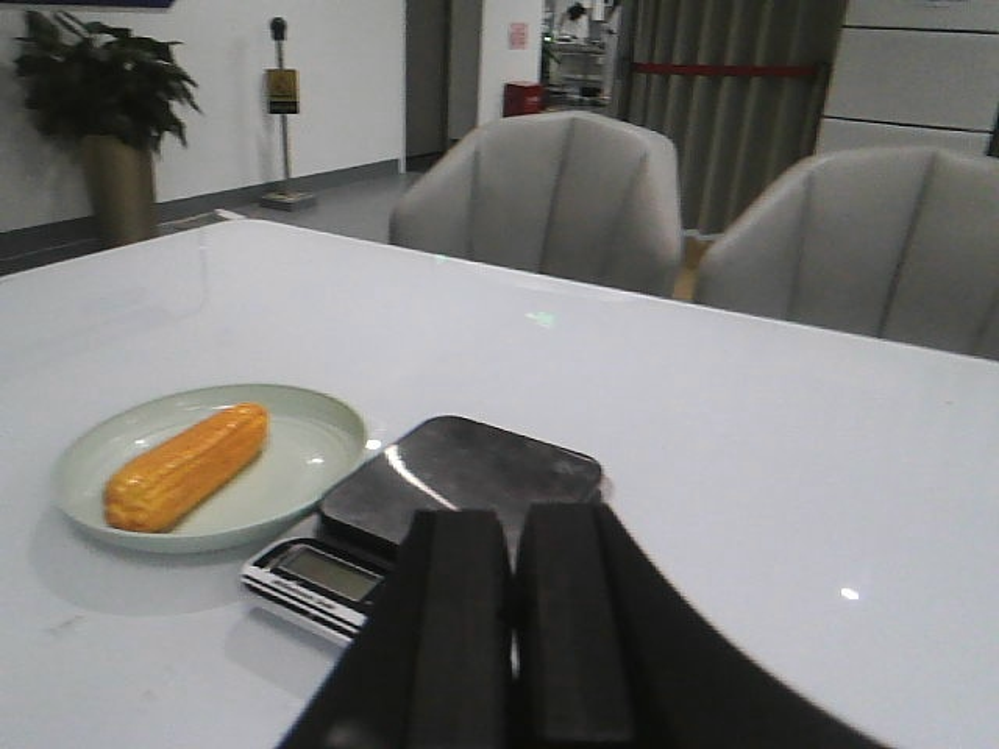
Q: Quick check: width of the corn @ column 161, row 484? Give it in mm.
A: Side to side, the width of the corn @ column 161, row 484 is about 43 mm.
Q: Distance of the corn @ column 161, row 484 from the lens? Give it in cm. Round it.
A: From the viewpoint of this photo, the corn @ column 161, row 484 is 46 cm away.
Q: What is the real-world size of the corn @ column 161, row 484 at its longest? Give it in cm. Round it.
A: The longest visible dimension of the corn @ column 161, row 484 is 12 cm.
